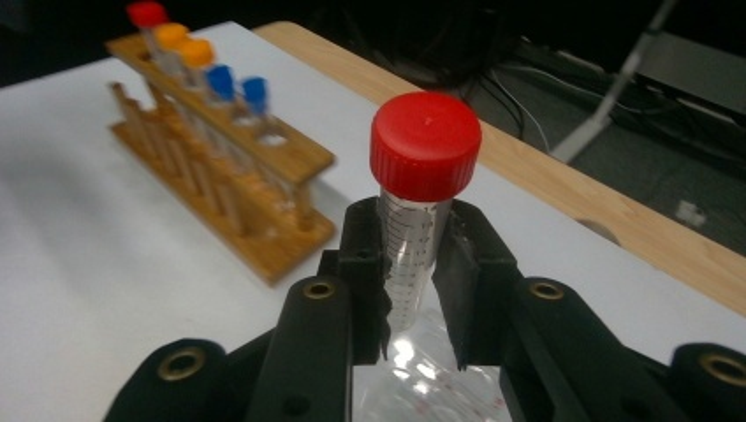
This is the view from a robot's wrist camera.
In camera depth, does carrying the orange cap located at (x=196, y=48) to the red cap located at (x=426, y=134) take it farther from the lens or closer to the lens? closer
Across the image, toward the orange cap located at (x=196, y=48), which way does the red cap located at (x=426, y=134) need to go? Left or right? left
Suppose the fingers open to 3 cm. Is the red cap located at (x=426, y=134) narrow enough to slip between them? Write 1 for yes and 0 for no. 1
